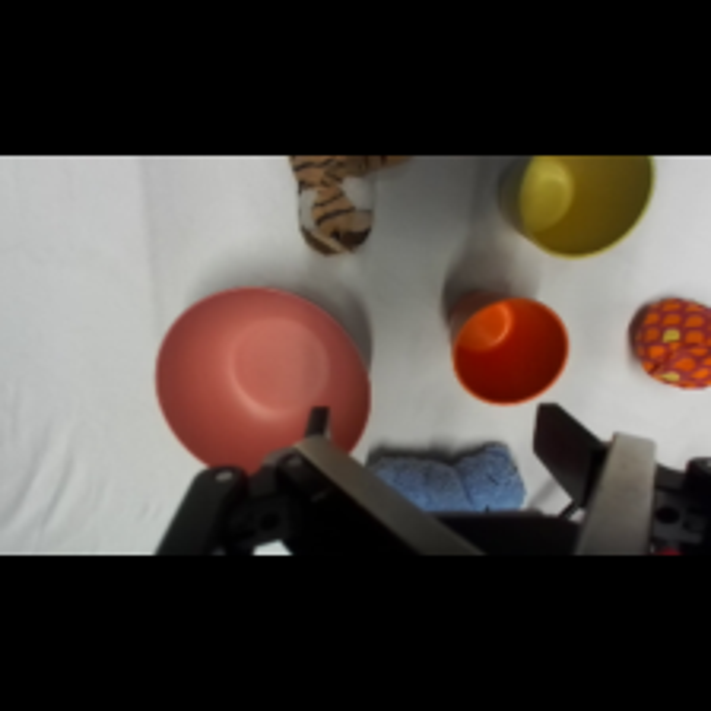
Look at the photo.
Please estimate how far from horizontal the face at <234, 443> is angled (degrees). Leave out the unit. 64
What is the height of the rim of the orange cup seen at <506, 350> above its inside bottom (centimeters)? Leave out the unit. 7.4
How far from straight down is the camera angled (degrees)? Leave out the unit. 19
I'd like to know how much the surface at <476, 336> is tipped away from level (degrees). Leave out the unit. 2
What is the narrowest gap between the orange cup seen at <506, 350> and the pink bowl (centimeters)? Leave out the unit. 6.6
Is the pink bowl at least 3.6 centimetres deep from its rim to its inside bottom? Yes
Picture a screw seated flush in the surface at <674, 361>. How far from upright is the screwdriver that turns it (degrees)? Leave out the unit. 38
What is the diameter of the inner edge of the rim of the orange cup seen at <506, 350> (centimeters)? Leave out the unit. 7.3
